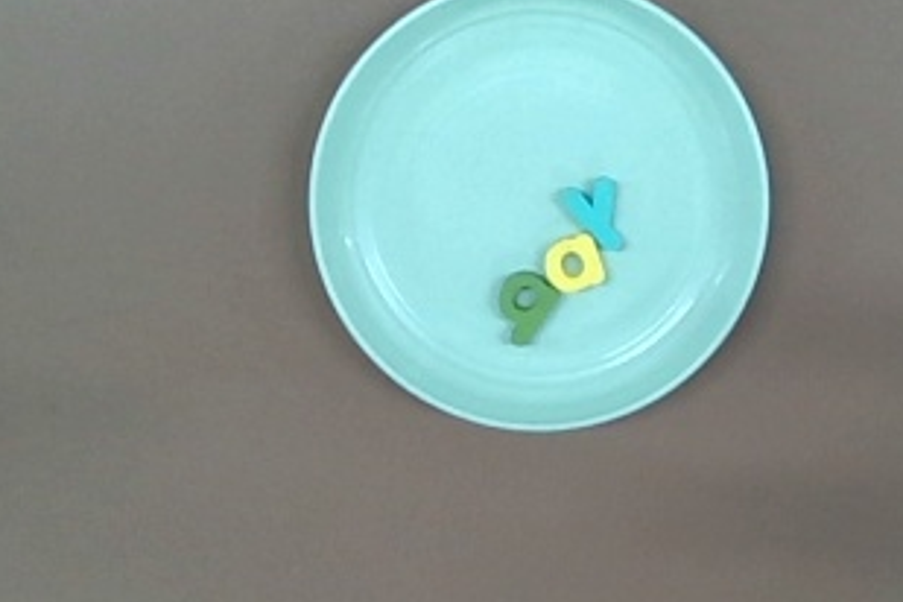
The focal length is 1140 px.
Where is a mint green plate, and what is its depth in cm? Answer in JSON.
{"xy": [524, 89], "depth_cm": 49.6}
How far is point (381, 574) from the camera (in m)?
0.57
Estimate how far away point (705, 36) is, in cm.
49.5
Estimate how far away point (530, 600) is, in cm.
56.7
